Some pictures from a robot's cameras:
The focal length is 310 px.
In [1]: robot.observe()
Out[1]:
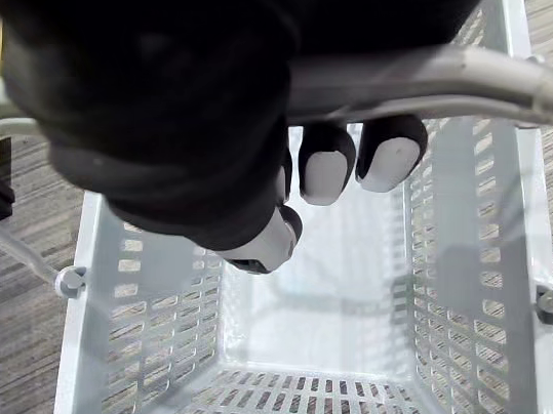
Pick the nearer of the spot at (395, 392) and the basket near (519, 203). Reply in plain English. Comparing the spot at (395, 392) with the basket near (519, 203), the nearer to the camera is the basket near (519, 203).
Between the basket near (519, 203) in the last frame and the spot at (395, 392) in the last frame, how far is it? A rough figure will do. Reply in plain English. Measured in 3D, the distance from the spot at (395, 392) in the last frame to the basket near (519, 203) in the last frame is 23 centimetres.
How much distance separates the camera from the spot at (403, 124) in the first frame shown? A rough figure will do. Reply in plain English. Looking through the camera, the spot at (403, 124) in the first frame shown is about 8 centimetres away.
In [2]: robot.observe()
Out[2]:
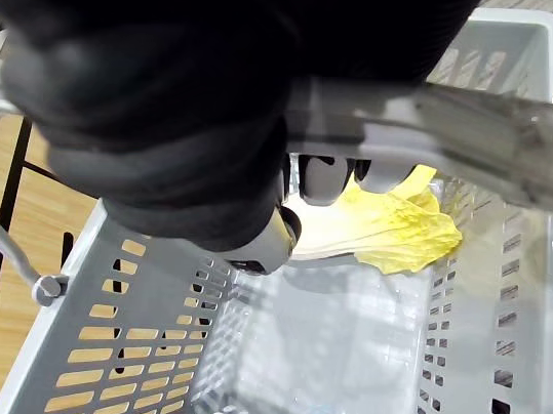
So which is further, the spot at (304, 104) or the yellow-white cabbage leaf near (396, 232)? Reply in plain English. Measured from the camera, the farther of the spot at (304, 104) and the yellow-white cabbage leaf near (396, 232) is the yellow-white cabbage leaf near (396, 232).
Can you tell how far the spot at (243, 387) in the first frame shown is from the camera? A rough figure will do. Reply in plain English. The camera depth at the spot at (243, 387) in the first frame shown is 30 centimetres.
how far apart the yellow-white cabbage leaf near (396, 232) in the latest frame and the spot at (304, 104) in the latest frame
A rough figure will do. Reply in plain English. The 3D distance between the yellow-white cabbage leaf near (396, 232) in the latest frame and the spot at (304, 104) in the latest frame comes to 26 centimetres.
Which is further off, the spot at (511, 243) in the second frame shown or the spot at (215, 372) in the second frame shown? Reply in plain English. Ranking the spot at (511, 243) in the second frame shown and the spot at (215, 372) in the second frame shown by depth, the farther comes out as the spot at (215, 372) in the second frame shown.
